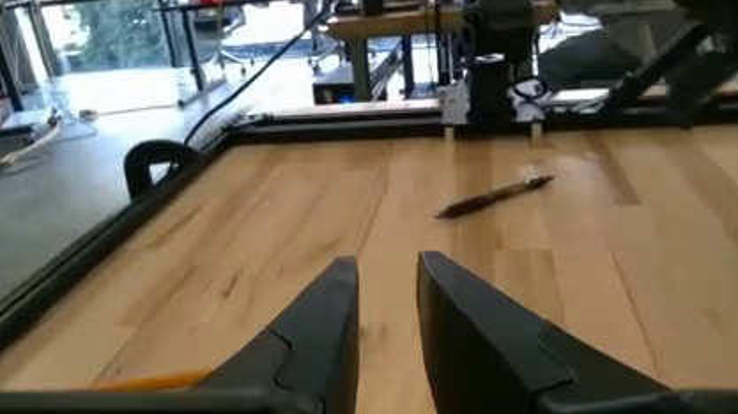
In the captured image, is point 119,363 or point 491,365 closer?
point 491,365

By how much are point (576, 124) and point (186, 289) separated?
50.6 cm

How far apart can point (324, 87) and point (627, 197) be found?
237.2cm

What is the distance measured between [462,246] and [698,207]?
0.21m

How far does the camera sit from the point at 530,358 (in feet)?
0.22

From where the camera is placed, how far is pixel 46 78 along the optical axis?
14.095ft

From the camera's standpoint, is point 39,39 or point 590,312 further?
point 39,39

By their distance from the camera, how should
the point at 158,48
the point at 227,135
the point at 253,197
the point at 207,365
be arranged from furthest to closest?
the point at 158,48 > the point at 227,135 > the point at 253,197 > the point at 207,365

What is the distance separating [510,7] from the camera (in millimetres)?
668

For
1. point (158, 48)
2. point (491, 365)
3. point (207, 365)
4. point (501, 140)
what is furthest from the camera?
point (158, 48)

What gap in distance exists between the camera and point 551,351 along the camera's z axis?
0.228 ft

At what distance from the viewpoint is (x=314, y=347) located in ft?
0.23

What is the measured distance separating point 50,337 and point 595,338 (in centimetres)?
38.8

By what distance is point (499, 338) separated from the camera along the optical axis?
0.238ft

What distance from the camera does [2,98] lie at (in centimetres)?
400.9

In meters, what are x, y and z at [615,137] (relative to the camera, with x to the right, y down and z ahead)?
(0.288, -0.083, 0.688)

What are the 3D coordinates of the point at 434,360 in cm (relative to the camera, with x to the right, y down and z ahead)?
(1.0, 2.4, 9.4)

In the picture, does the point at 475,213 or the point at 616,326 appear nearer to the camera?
the point at 616,326

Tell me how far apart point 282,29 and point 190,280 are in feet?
11.60

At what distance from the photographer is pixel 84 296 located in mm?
474

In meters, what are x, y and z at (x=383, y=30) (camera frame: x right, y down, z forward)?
(0.038, -0.500, 1.613)

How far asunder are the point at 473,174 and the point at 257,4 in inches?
127.73

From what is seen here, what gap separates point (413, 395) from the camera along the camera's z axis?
34.3 cm
